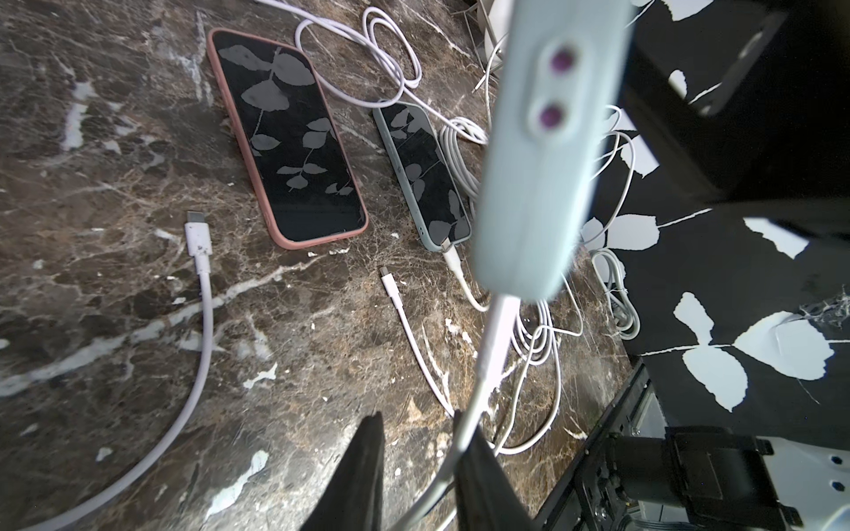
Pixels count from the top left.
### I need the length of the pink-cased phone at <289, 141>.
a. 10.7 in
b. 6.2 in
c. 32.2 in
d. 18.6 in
b. 6.2 in

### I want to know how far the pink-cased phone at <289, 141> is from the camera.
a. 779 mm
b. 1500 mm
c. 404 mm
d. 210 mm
d. 210 mm

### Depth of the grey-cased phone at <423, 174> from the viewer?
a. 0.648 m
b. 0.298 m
b. 0.298 m

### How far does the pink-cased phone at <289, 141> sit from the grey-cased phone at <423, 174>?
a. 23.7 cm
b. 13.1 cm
b. 13.1 cm

